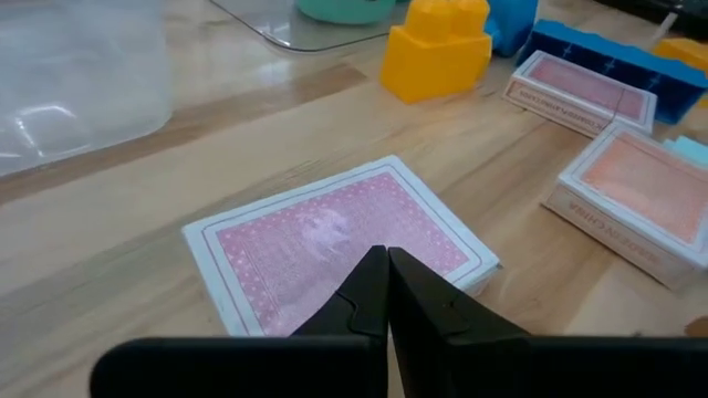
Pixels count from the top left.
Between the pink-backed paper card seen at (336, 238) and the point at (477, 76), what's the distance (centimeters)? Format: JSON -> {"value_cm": 19.3}
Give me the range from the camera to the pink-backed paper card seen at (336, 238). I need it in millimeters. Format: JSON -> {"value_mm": 124}
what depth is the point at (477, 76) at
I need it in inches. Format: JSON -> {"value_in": 10.1}
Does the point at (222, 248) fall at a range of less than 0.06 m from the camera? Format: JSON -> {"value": false}
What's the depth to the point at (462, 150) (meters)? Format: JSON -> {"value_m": 0.207}
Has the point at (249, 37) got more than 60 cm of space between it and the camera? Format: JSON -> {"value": false}
